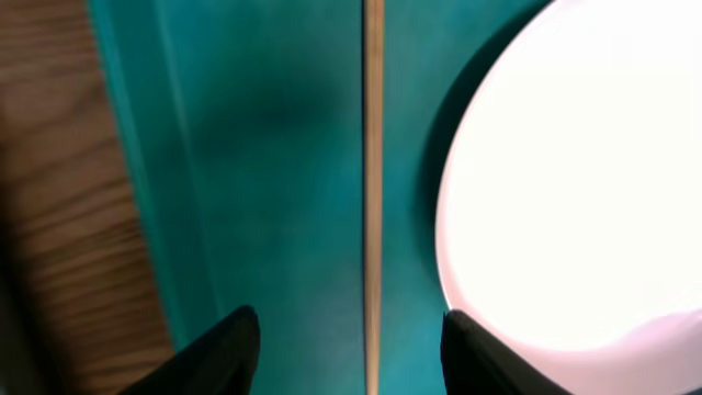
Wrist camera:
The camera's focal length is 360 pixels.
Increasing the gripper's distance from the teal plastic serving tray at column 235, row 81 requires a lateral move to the right.
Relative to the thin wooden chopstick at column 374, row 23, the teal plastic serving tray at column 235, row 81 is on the left in the image.
